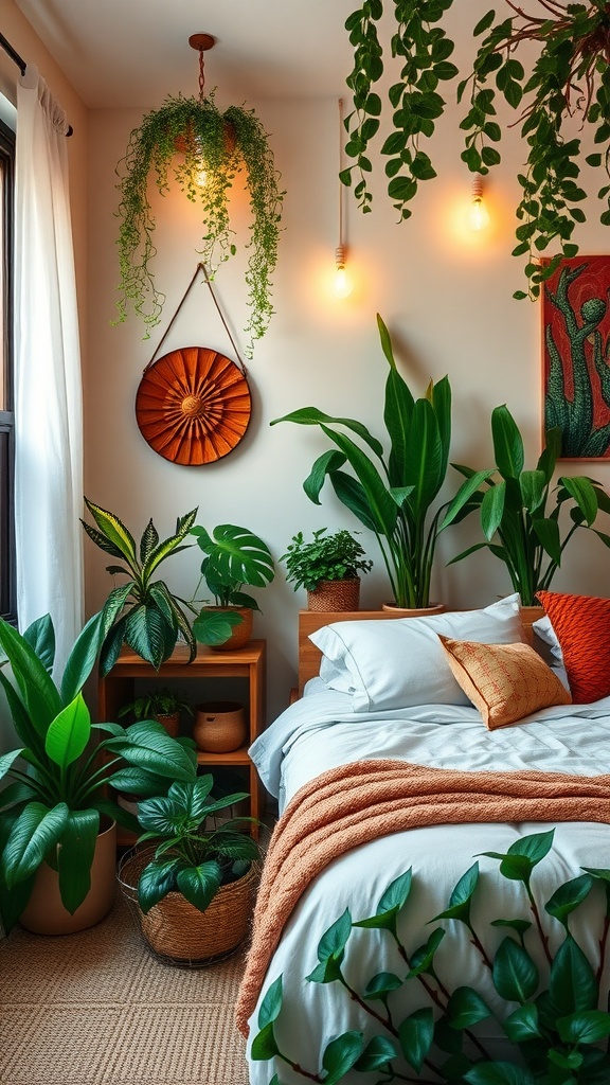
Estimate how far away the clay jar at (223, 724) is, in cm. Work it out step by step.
Edge pixels: (193, 729), (246, 729)
Physical size ≈ 19.1 cm
Size in pixels = 246 - 193 = 53 px
Focal length ≈ 860 px
Distance = focal length × physical size / size in pixels = 860 × 19.1 / 53 = 309.9 cm
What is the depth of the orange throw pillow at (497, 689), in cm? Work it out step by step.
Edge pixels: (439, 637), (571, 703)
Physical size ≈ 44.4 cm
Size in pixels = √((571 - 439)² + (703 - 637)²) = 148 px
Distance = focal length × physical size / size in pixels = 860 × 44.4 / 148 = 258.0 cm
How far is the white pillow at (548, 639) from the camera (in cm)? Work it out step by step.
Edge pixels: (541, 618), (562, 668)
Physical size ≈ 18.7 cm
Size in pixels = √((562 - 541)² + (668 - 618)²) = 54 px
Distance = focal length × physical size / size in pixels = 860 × 18.7 / 54 = 297.8 cm
